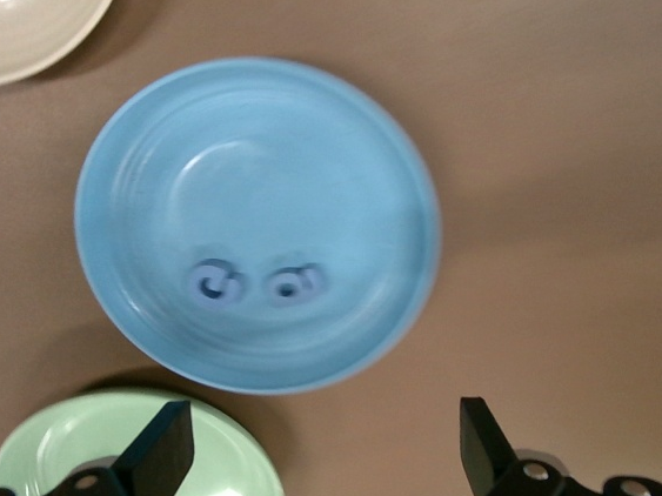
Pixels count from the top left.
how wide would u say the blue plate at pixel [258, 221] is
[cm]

~19.6 cm

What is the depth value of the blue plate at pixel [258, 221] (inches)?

~10.6 in

